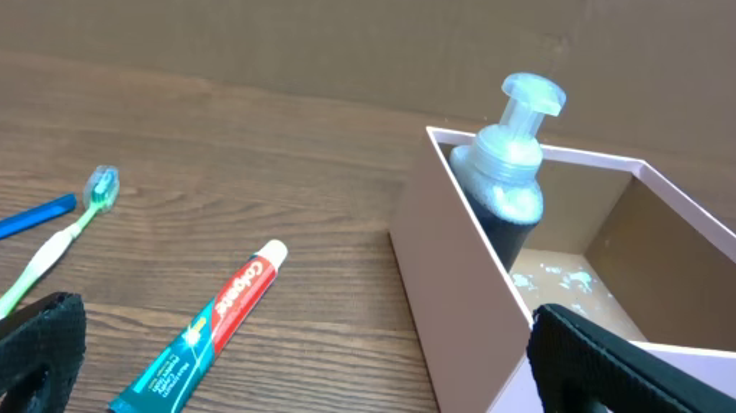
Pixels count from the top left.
[request] Moving the center of a region of interest from the bottle seen at <494, 163> over to the toothpaste tube seen at <162, 390>, is the horizontal move to the left or right?
[reply] Left.
[request] Which border of the image, left or right, is farther from the box seen at <631, 256>?
[reply] Left.
[request] If the bottle seen at <494, 163> were mistakenly moved to exactly where the toothpaste tube seen at <162, 390> is, would it shift to the left or right?
[reply] Left.
[request] Is there more horizontal room between the green toothbrush seen at <100, 192> and the left edge of the photo than between it and the right edge?
[reply] No.
[request] If the green toothbrush seen at <100, 192> were pushed sideways toward the image's middle, would it go right or left?
[reply] Right.
